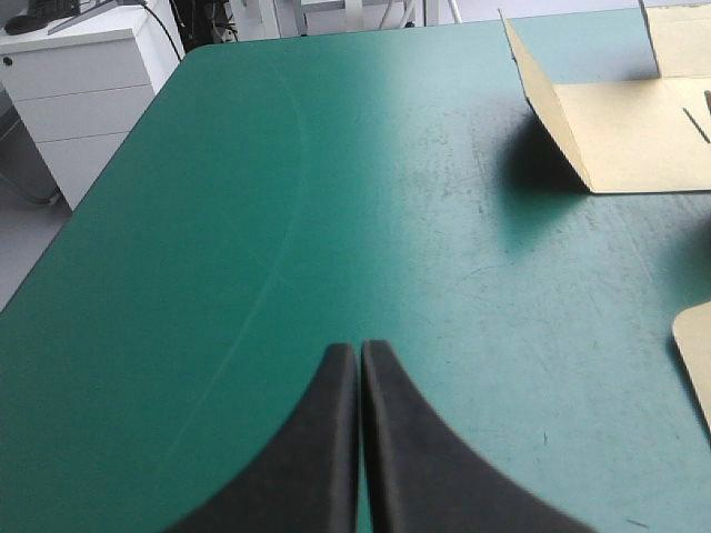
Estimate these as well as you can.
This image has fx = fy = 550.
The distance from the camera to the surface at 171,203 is 47.3 cm.
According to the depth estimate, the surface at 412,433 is 8.0 cm from the camera.
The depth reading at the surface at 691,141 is 46.2 cm.
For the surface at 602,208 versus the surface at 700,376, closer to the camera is the surface at 700,376.
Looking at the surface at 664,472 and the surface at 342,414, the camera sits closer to the surface at 342,414.
